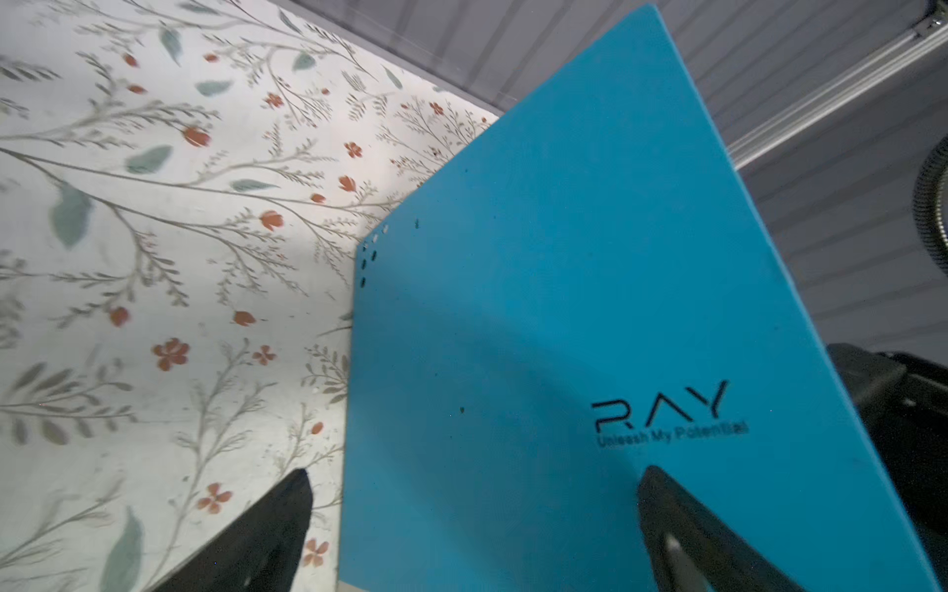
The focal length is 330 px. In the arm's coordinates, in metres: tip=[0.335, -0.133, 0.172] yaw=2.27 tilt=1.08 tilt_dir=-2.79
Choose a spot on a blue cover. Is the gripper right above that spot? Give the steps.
Blue cover: pixel (574, 274)
Spot straight below the gripper: (336, 495)
Error right in the image ≈ 0.034 m
Error up in the image ≈ 0.067 m
Image right, in the arm's axes = (cos(yaw), sin(yaw)) = (cos(2.27), sin(2.27)) = (-0.644, 0.765)
Image up, in the arm's axes = (-sin(yaw), cos(yaw)) = (-0.765, -0.644)
Move = error right * image right + error up * image up = 0.034 * (-0.644, 0.765) + 0.067 * (-0.765, -0.644) = (-0.073, -0.017) m
Target = tip + move = (0.335, -0.133) + (-0.073, -0.017) = (0.262, -0.150) m
Length of the move = sqrt((-0.073)^2 + (-0.017)^2) = 0.075 m
Lined up (within 0.02 m)? 0.075 >= 0.02, so no
